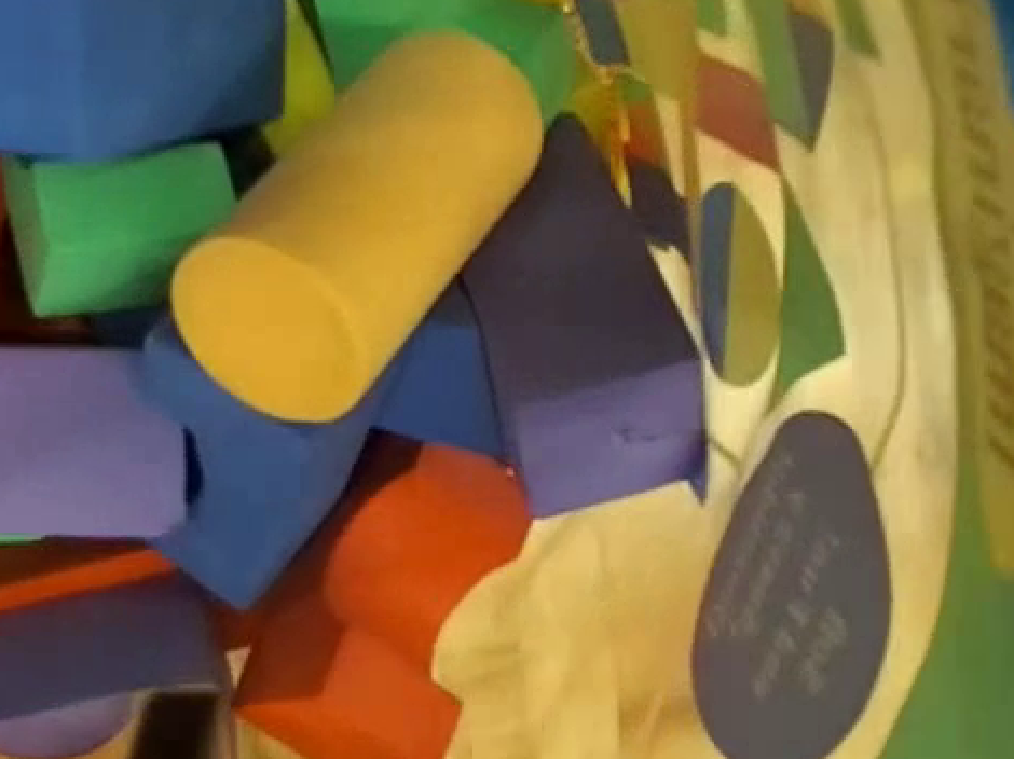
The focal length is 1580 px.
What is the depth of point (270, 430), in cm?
30.8
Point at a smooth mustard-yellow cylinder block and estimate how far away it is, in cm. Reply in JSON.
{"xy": [316, 274], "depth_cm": 26.4}
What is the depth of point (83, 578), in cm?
37.6
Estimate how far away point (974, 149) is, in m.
0.162
